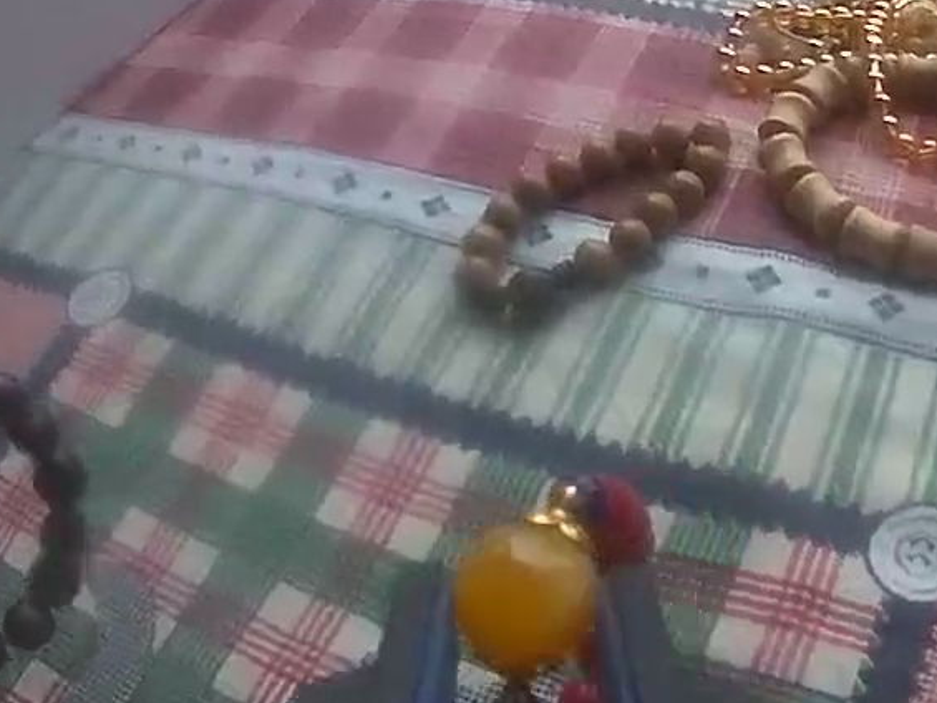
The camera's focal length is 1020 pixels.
Looking at the yellow bead located at 523,582, how wide is it? Tell me briefly. Answer: Maybe 1.6 cm.
How far into the scene is the yellow bead located at 523,582, counting from the camera? Tell me briefly. Answer: Somewhere near 11.0 cm.
